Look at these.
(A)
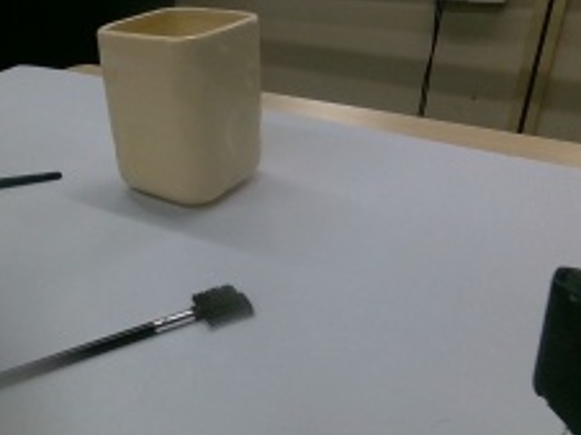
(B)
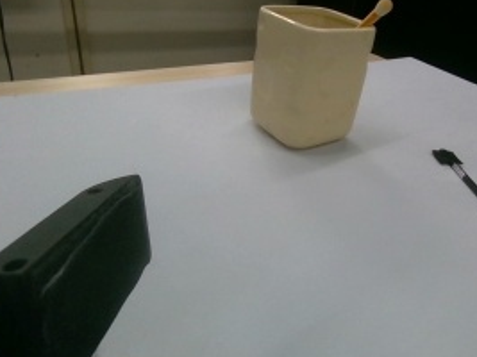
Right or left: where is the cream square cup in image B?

right

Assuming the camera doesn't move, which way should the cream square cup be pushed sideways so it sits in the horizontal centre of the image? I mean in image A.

right

